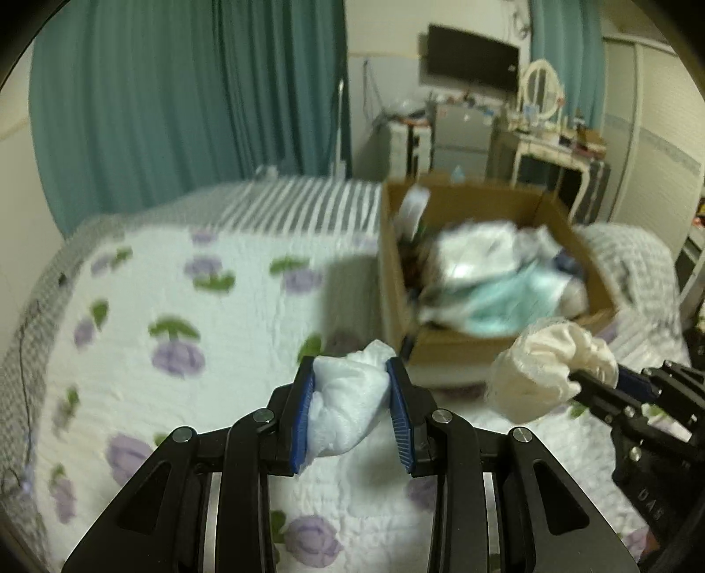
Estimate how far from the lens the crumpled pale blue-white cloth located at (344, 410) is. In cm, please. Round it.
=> 10 centimetres
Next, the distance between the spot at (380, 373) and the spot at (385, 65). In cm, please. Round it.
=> 208 centimetres
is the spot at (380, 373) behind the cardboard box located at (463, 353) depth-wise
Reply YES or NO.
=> NO
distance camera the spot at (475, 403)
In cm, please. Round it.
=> 22 centimetres
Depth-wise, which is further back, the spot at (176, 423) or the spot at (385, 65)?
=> the spot at (385, 65)
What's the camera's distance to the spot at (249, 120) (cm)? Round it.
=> 166 centimetres
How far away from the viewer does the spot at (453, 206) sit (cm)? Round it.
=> 28 centimetres
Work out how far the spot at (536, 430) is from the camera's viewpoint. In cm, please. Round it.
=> 19 centimetres
